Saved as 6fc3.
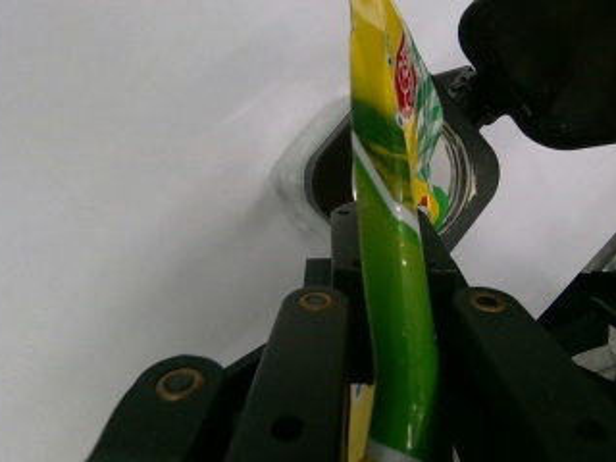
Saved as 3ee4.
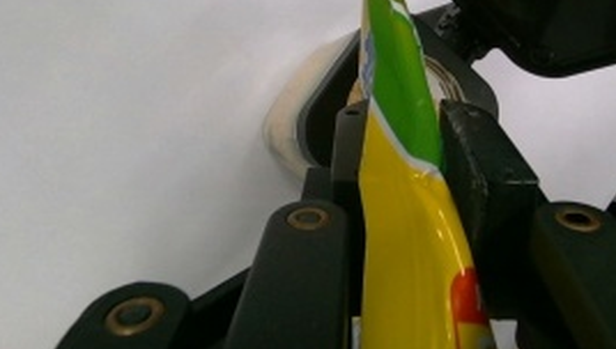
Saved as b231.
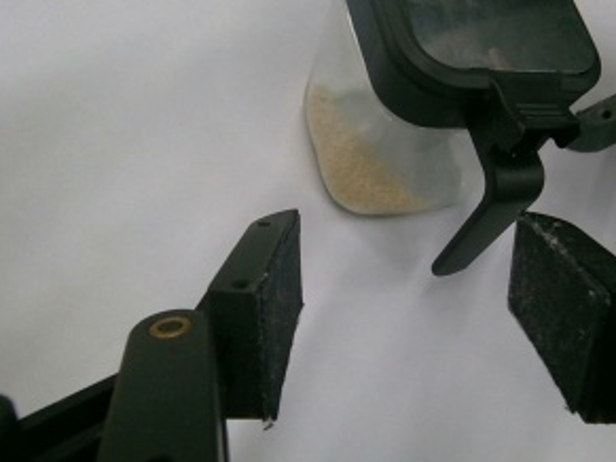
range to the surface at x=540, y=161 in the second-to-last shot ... 321 millimetres
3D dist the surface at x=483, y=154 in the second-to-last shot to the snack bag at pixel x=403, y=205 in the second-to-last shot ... 18 millimetres
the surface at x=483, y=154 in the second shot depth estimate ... 84 millimetres
